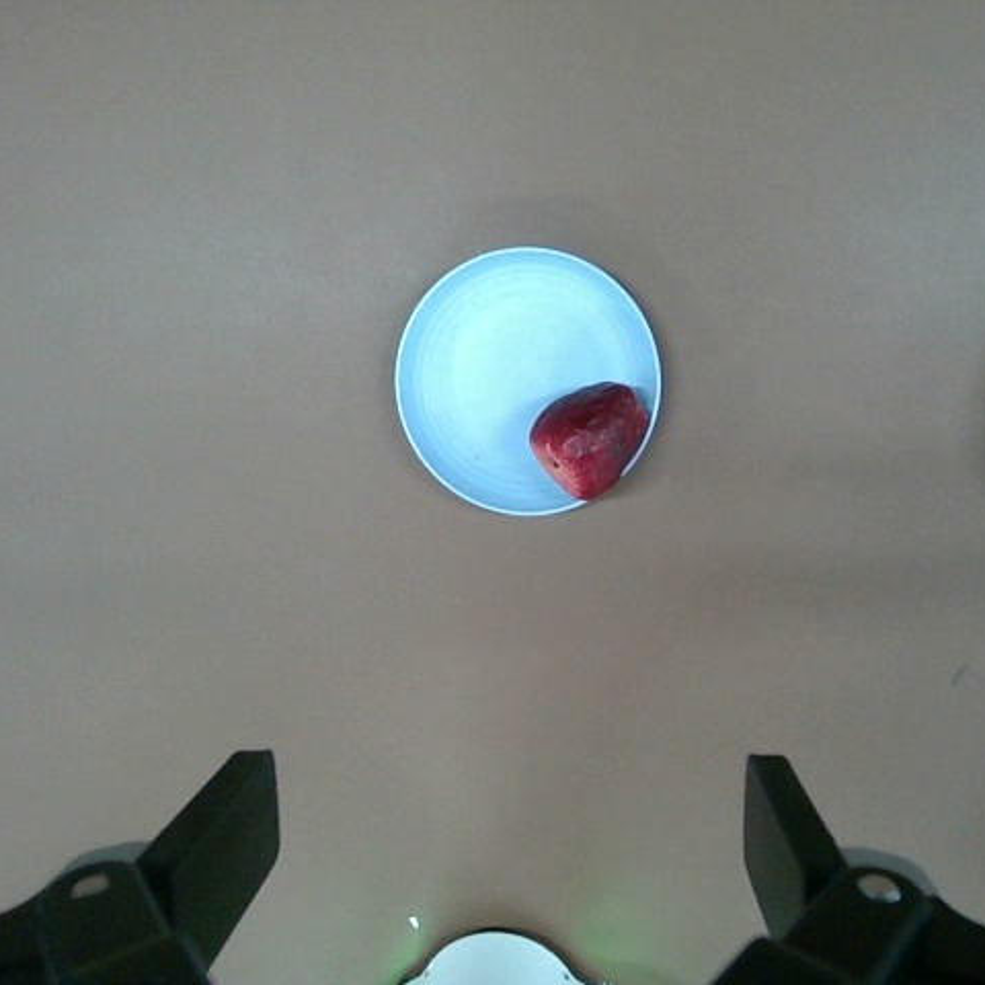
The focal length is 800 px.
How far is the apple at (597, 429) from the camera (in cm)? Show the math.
True size ≈ 8.7 cm
Edges: (552, 475), (635, 392)
Size in pixels = √((635 - 552)² + (475 - 392)²) = 117 px
Distance from the camera = focal length · true size / size in pixels = 800 · 8.7 / 117 = 59.5 cm
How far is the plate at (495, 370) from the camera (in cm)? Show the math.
True size ≈ 19.9 cm
Edges: (418, 458), (635, 303)
Size in pixels = √((635 - 418)² + (458 - 303)²) = 267 px
Distance from the camera = focal length · true size / size in pixels = 800 · 19.9 / 267 = 59.6 cm
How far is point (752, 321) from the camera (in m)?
0.60
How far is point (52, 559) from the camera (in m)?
0.66
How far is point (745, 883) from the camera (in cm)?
68.1
